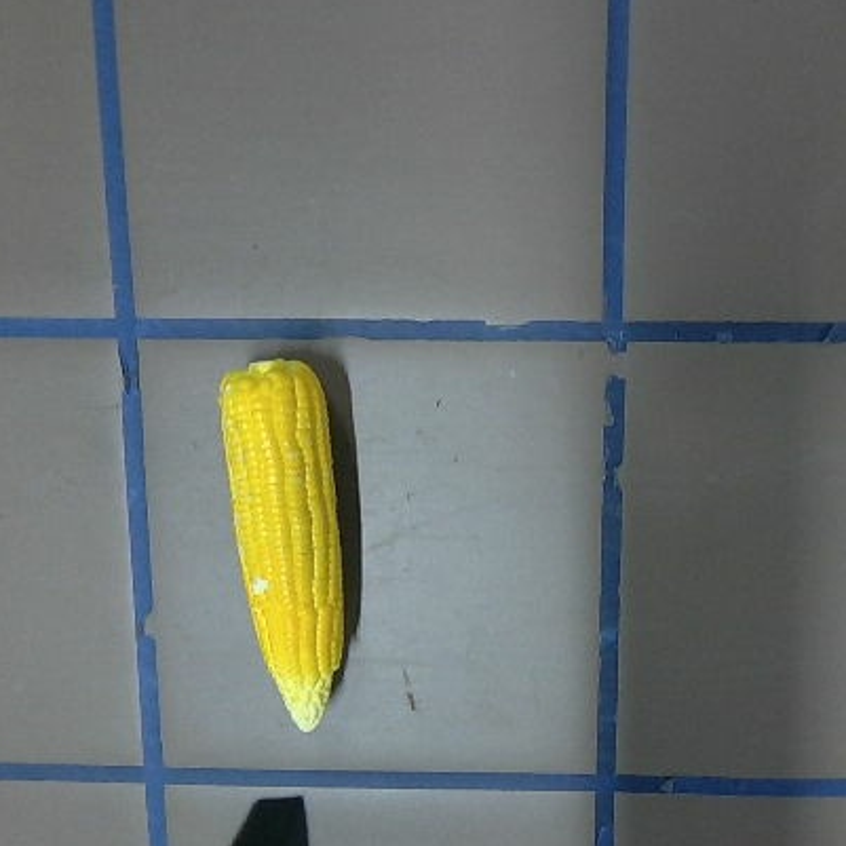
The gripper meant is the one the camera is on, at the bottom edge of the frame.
Depth of the corn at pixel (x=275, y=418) from the viewer in meters? Roughly is fine. -> 0.45
Do we move right or left to line up with the corn? -> left
